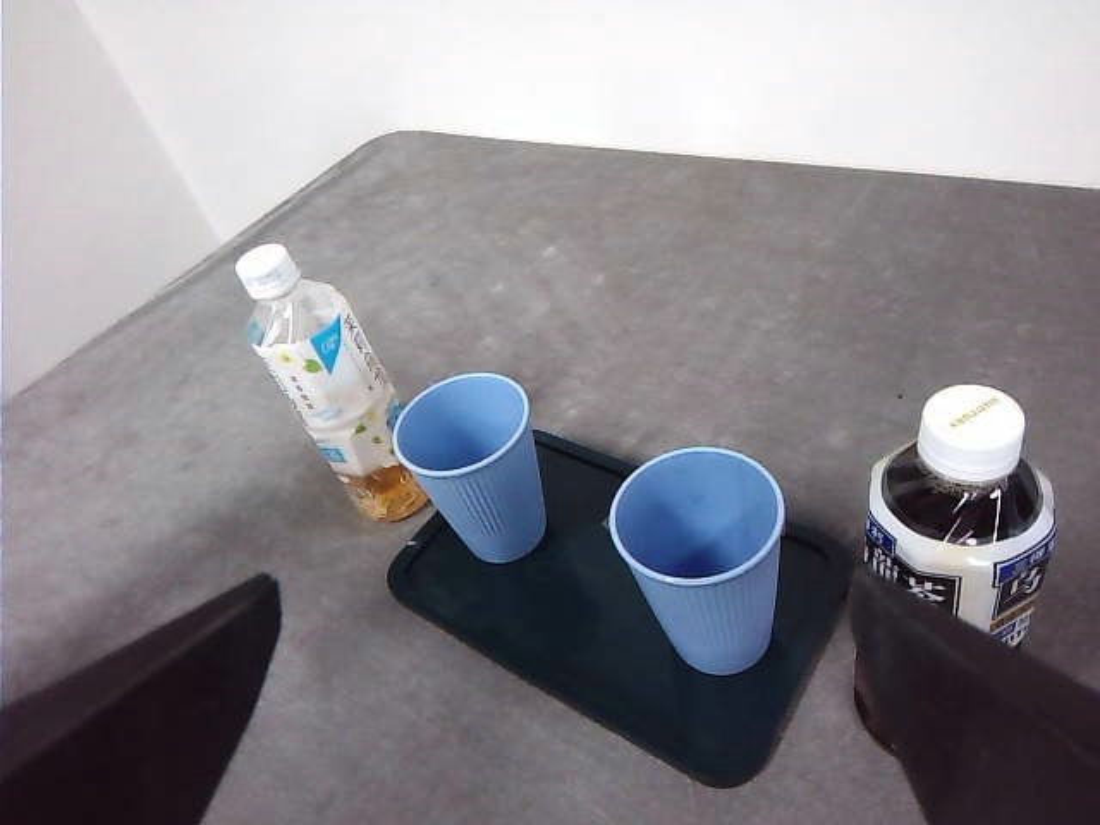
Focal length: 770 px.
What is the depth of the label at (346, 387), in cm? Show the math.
Physical size ≈ 5.6 cm
Endpoints: (300, 413), (382, 367)
Size in the image = √((382 - 300)² + (413 - 367)²) = 94 px
Distance from the camera = focal length × physical size / size in the image = 770 × 5.6 / 94 = 45.9 cm
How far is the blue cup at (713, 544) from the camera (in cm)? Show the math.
Physical size ≈ 11.0 cm
Endpoints: (663, 455), (769, 644)
Size in the image = √((769 - 663)² + (644 - 455)²) = 217 px
Distance from the camera = focal length × physical size / size in the image = 770 × 11.0 / 217 = 39.0 cm
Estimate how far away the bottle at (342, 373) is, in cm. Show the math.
Physical size ≈ 5.5 cm
Endpoints: (294, 405), (374, 354)
Size in the image = √((374 - 294)² + (405 - 354)²) = 95 px
Distance from the camera = focal length × physical size / size in the image = 770 × 5.5 / 95 = 44.6 cm
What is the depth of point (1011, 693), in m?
0.084
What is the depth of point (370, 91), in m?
0.946
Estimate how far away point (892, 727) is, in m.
0.108
